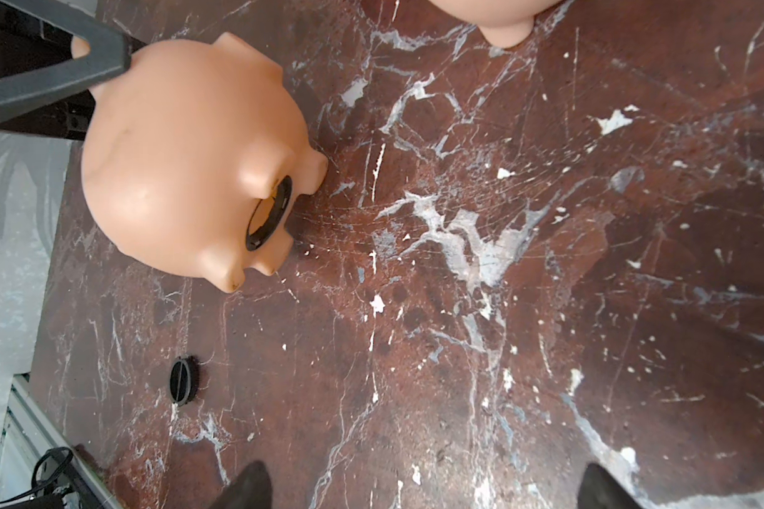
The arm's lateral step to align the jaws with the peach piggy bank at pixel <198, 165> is 3.9 inches to the left.
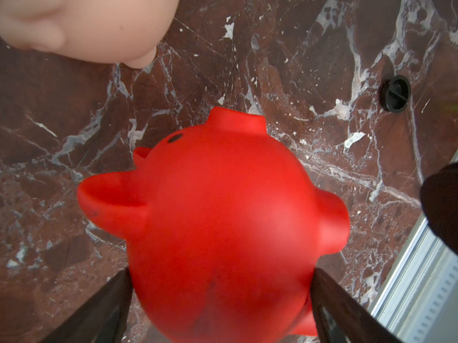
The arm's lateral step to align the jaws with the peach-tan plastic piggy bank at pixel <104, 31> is 1.8 inches to the left.
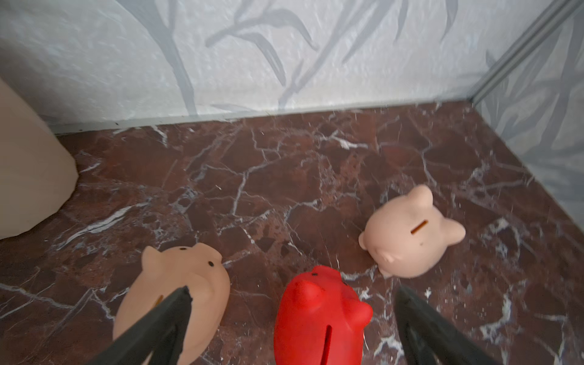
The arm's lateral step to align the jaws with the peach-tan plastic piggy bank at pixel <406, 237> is 5.9 inches to the right.
